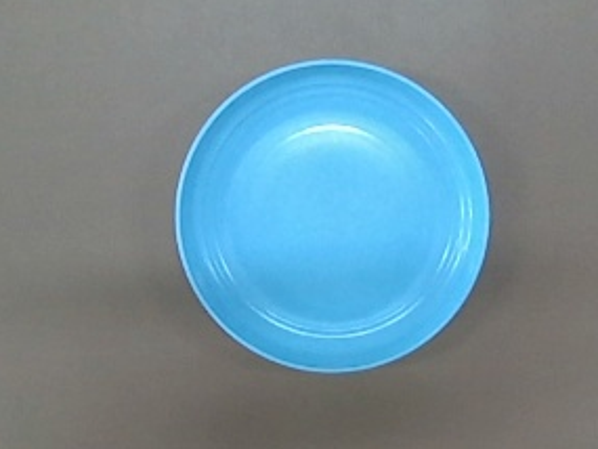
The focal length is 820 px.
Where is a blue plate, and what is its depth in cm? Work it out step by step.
Pixel: (330, 202)
Endpoints: (332, 61), (332, 372)
Size in the image = 372 - 61 = 311 px
Physical size ≈ 19.6 cm
Distance = focal length * physical size / size in the image = 820 * 19.6 / 311 = 51.7 cm
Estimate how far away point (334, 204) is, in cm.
52.7
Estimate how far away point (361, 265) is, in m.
0.537
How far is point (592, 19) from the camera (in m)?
0.506
